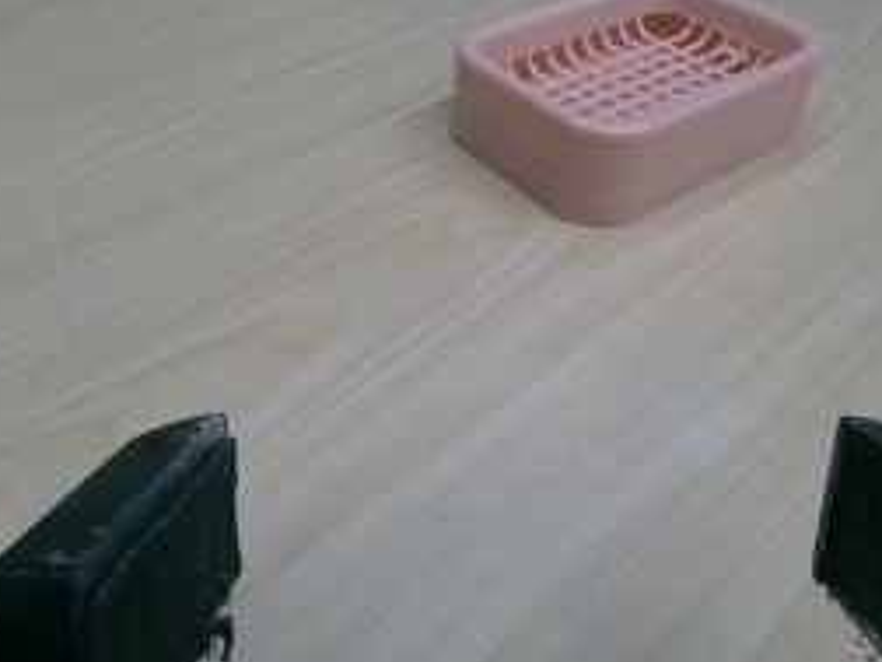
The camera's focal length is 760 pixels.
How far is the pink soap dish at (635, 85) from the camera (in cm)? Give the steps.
Actual size ≈ 12.7 cm
Edge pixels: (456, 106), (803, 106)
Apparent size = 803 - 456 = 347 px
Distance from the camera = focal length * actual size / apparent size = 760 * 12.7 / 347 = 27.8 cm
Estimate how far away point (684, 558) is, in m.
0.18
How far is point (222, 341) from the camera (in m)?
0.21
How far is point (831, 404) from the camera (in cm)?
20.8
